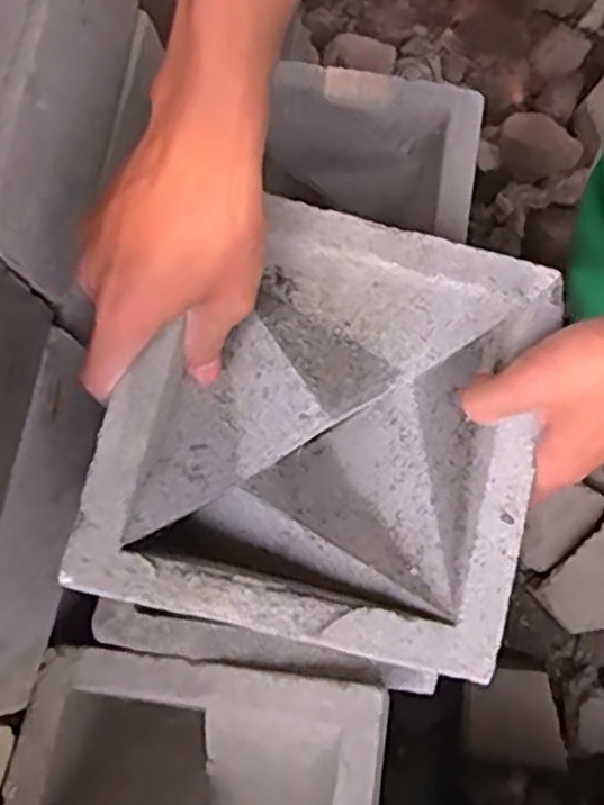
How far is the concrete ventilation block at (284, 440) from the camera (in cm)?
40.7
